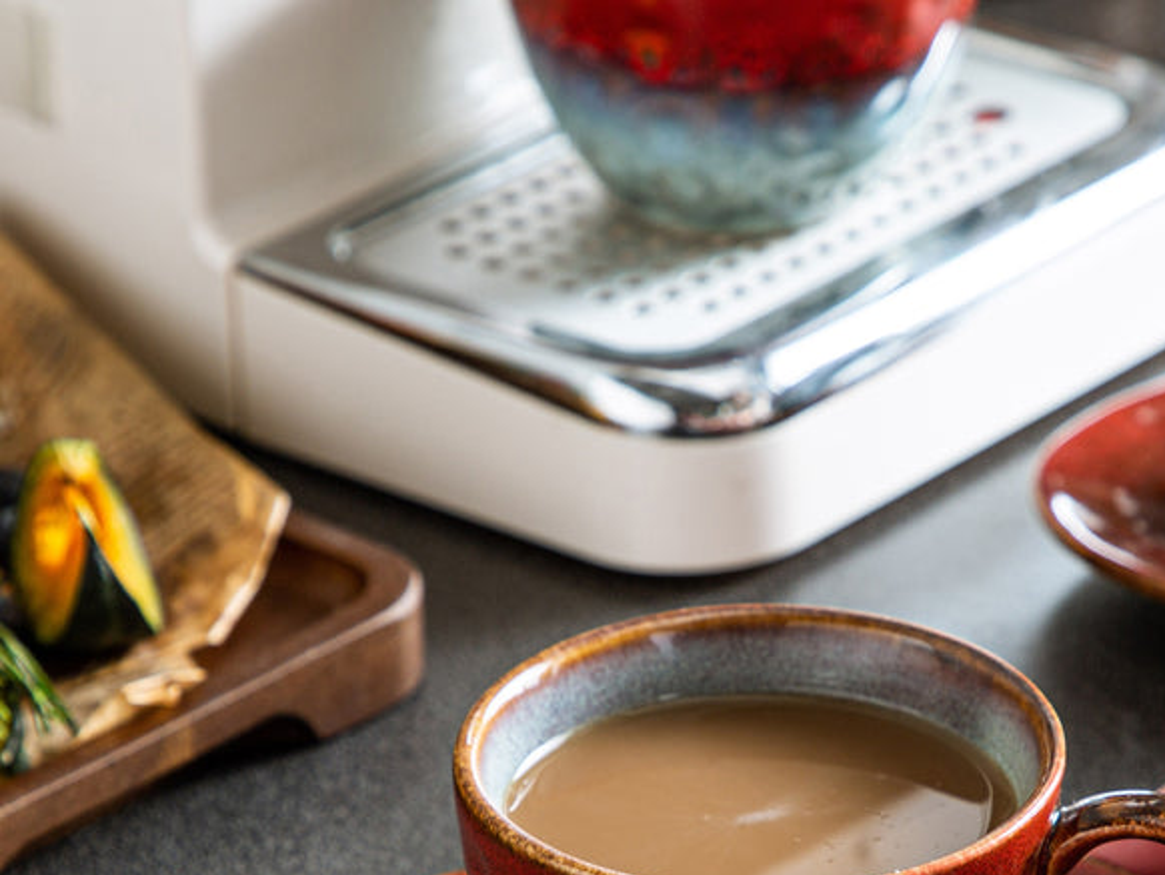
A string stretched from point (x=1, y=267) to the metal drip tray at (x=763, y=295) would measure 17.6 cm.
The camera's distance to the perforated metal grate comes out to 76.6 cm.
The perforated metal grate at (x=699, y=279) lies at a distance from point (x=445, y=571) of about 8.4 cm.
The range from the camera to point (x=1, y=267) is 79.3 cm.
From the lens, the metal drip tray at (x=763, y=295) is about 75.7 cm away.
